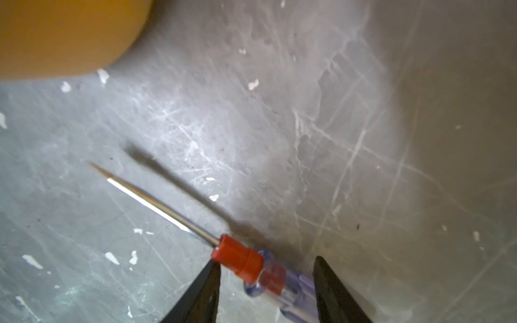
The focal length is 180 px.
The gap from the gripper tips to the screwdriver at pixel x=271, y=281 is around 0.010 meters.
